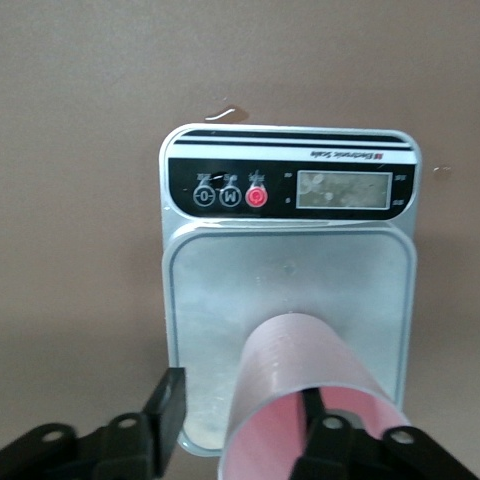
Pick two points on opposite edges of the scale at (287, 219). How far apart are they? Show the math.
Physical size ~ 14.2 cm
Opposite edges: (164, 290), (413, 290)
Size in pixels = 413 - 164 = 249 px
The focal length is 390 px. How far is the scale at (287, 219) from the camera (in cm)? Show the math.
Distance from the camera = focal length * physical size / size in pixels = 390 * 14.2 / 249 = 22.2 cm
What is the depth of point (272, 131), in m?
0.209
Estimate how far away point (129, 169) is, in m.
0.229
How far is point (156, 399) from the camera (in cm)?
13.2
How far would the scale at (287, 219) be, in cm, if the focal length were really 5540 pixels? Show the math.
Distance from the camera = focal length * physical size / size in pixels = 5540 * 14.2 / 249 = 315.9 cm
